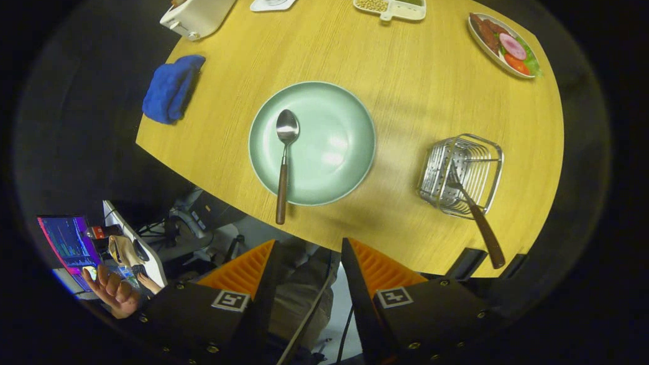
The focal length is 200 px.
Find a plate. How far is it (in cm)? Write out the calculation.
Position in the image: (332, 149)
Opposite edges: (248, 143), (375, 143)
Apparent size = 375 - 248 = 127 px
Actual size ≈ 20.8 cm
Distance = focal length * actual size / apparent size = 200 * 20.8 / 127 = 32.8 cm
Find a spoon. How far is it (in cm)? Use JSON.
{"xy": [288, 129], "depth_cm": 33.3}
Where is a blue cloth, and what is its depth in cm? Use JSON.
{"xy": [174, 74], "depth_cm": 35.8}
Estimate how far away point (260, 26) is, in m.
0.378
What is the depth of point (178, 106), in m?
0.394
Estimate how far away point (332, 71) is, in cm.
32.8
